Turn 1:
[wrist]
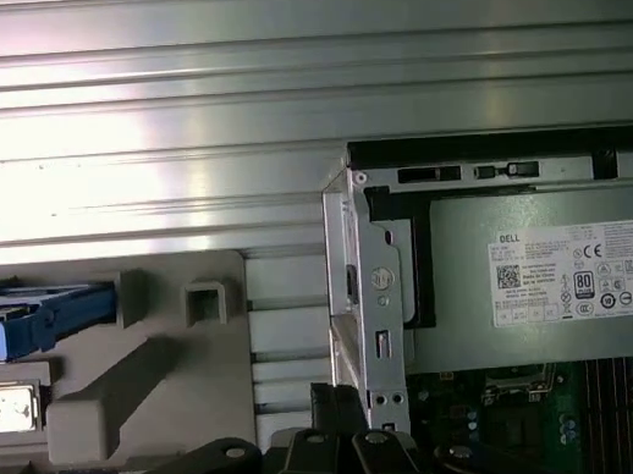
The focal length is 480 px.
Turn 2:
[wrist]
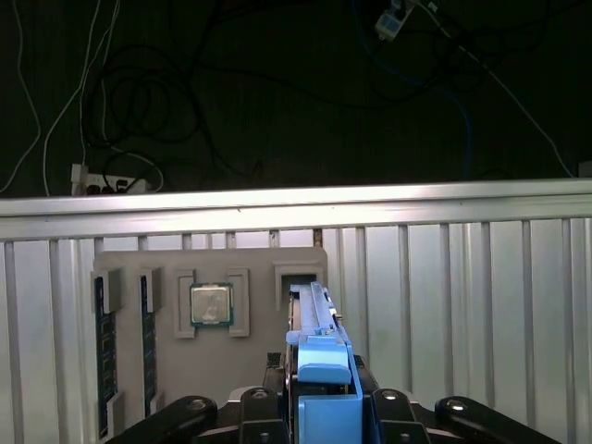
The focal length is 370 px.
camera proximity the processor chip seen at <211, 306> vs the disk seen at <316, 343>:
the disk
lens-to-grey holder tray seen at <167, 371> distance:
32 cm
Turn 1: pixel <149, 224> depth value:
36 cm
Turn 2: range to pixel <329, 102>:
117 cm
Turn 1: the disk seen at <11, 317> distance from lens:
21 cm
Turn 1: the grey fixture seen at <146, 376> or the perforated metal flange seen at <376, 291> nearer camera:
the perforated metal flange
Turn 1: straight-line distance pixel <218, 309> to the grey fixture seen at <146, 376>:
7 cm
